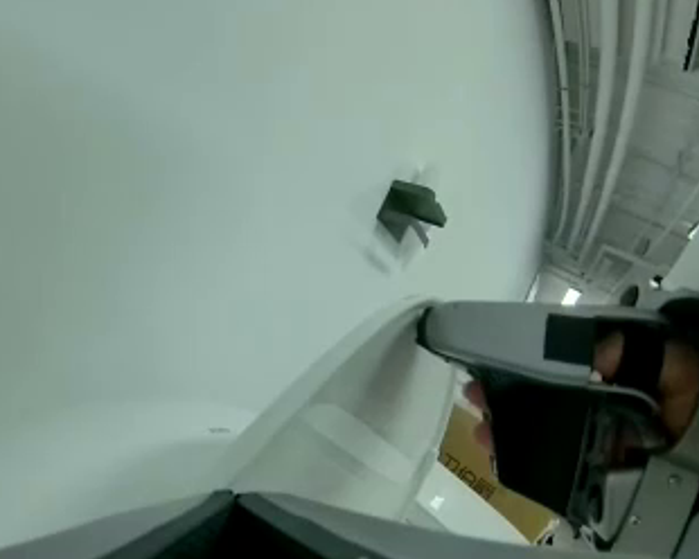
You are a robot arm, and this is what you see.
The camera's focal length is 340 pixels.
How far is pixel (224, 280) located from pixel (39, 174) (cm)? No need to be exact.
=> 30 cm
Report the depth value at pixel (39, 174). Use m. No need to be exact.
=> 0.25 m
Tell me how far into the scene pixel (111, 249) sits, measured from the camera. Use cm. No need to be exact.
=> 34 cm
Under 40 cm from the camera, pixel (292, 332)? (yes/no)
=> no
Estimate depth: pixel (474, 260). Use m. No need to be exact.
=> 1.68 m
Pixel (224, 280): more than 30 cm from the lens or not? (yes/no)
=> yes
